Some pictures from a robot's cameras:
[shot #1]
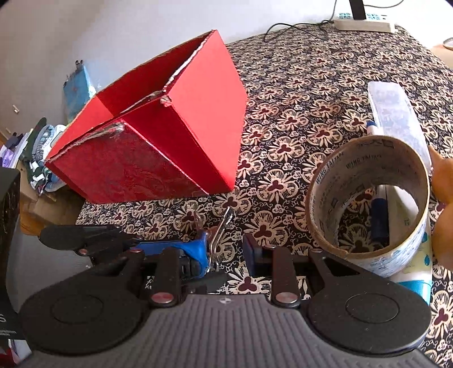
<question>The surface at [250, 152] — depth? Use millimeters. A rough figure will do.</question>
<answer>Roughly 254 mm</answer>
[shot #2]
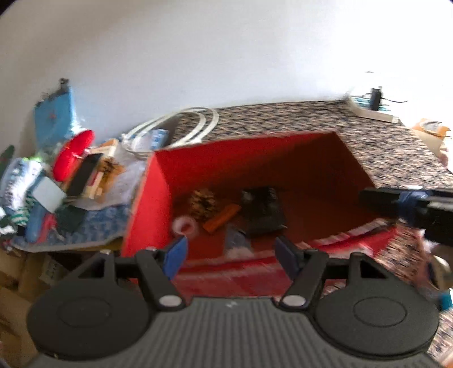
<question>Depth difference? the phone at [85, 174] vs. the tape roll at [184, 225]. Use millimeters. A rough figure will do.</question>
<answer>Roughly 119 mm</answer>
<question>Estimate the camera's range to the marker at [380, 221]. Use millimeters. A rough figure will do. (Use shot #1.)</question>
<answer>Roughly 135 mm</answer>
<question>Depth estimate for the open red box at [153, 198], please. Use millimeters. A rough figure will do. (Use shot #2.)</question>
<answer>Roughly 282 mm</answer>
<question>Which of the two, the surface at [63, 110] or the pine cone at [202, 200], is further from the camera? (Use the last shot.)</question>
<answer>The surface at [63, 110]</answer>
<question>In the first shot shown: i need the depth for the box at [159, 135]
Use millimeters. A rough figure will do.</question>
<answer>Roughly 171 mm</answer>
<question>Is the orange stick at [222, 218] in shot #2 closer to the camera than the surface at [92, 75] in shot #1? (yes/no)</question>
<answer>Yes</answer>
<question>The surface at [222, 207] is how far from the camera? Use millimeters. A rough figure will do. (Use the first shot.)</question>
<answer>Roughly 224 mm</answer>
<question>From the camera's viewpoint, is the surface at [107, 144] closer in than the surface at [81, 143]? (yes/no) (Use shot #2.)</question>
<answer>No</answer>
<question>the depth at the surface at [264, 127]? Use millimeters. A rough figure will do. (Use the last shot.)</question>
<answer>Roughly 555 mm</answer>
